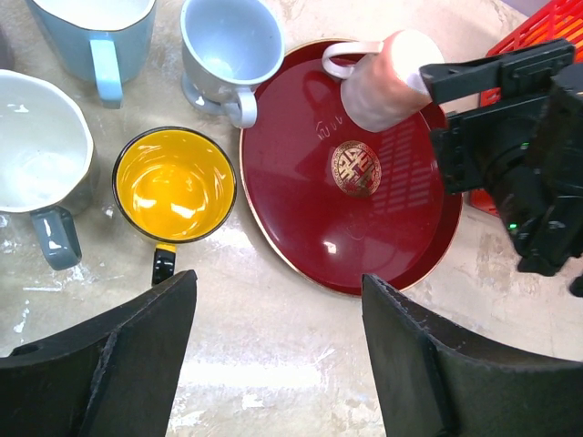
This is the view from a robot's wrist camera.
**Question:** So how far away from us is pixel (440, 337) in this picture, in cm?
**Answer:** That's 8.1 cm.

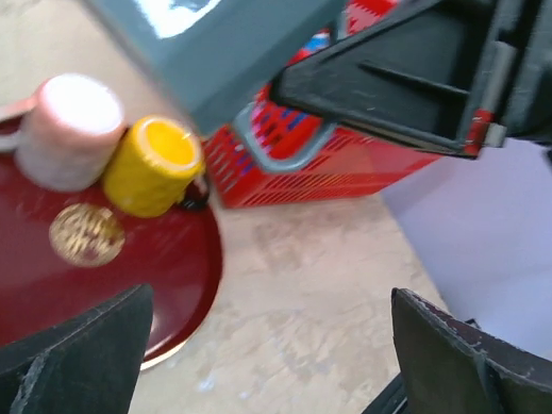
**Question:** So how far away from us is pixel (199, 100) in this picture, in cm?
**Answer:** That's 14.2 cm.

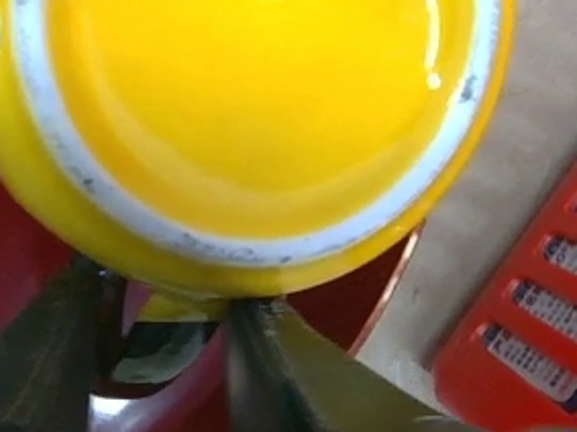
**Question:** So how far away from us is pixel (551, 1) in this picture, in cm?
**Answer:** That's 22.8 cm.

